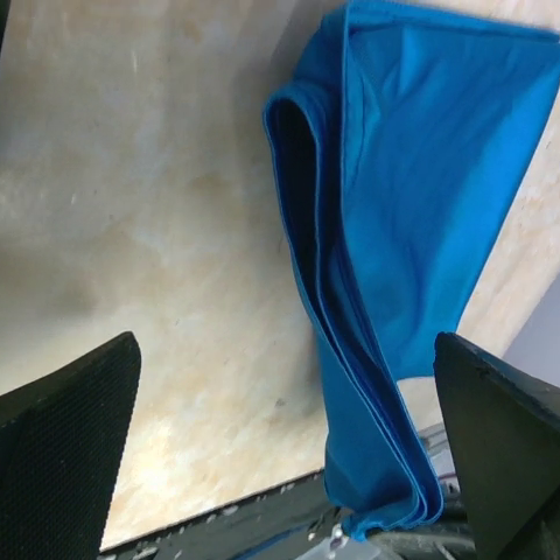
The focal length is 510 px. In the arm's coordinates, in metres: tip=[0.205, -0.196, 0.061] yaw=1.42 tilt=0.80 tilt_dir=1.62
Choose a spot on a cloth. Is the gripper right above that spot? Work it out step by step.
Cloth: pixel (407, 113)
Where the gripper would land: (186, 268)
Gap right in the image ≈ 0.119 m
Gap up in the image ≈ 0.022 m
Image right, in the arm's axes = (cos(yaw), sin(yaw)) = (cos(1.42), sin(1.42)) = (0.150, 0.989)
Image up, in the arm's axes = (-sin(yaw), cos(yaw)) = (-0.989, 0.150)
Move = gap right × image right + gap up × image up = 0.119 × (0.150, 0.989) + 0.022 × (-0.989, 0.150) = (-0.004, 0.121) m
Goal = tip + move = (0.205, -0.196) + (-0.004, 0.121) = (0.201, -0.075) m
Distance to move = √((-0.004)² + 0.121²) = 0.121 m
Lined up (within 0.02 m)? 0.121 ≥ 0.02, so no
